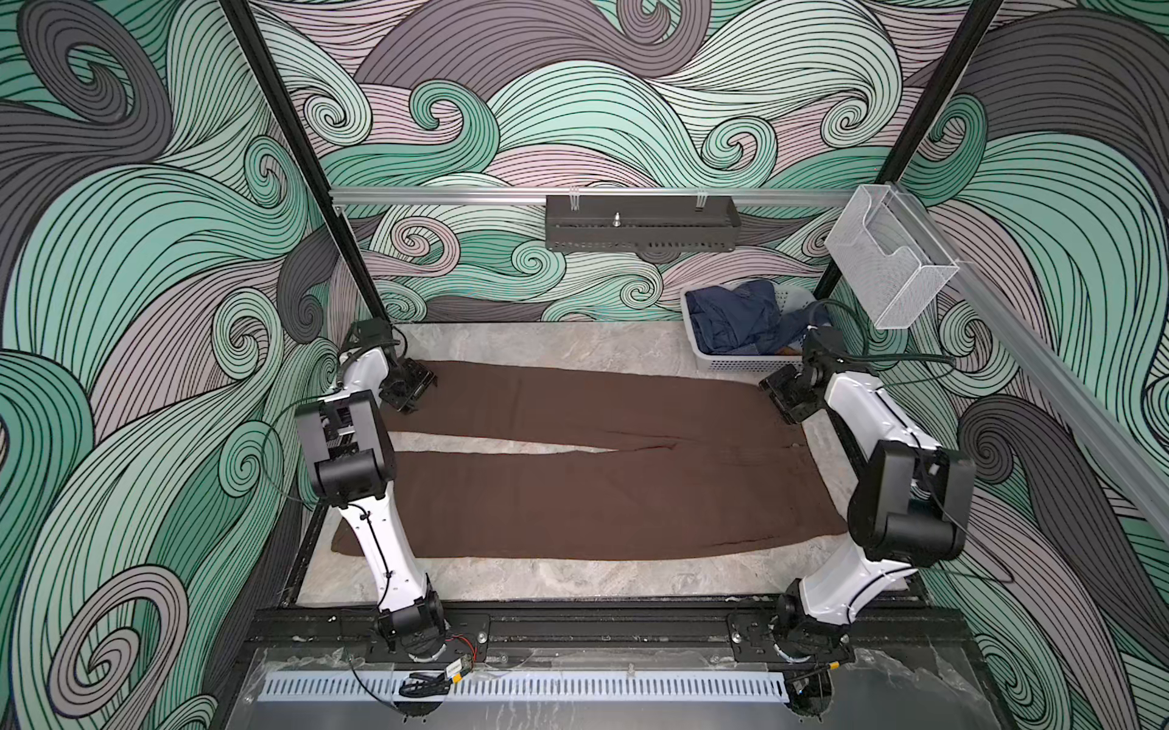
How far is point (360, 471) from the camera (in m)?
0.560
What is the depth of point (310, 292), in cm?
95.0
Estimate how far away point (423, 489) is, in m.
0.923
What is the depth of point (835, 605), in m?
0.597
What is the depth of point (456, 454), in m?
0.992
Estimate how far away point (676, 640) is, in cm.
75.6
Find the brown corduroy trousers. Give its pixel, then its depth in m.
(719, 480), 0.928 m
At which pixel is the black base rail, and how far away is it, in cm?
(799, 626), 65.0 cm
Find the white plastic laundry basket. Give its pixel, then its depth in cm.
(787, 297), 120.9 cm
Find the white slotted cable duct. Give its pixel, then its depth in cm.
(350, 684), 70.5 cm
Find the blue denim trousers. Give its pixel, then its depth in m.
(744, 317), 1.148 m
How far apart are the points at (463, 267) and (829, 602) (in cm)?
102.0
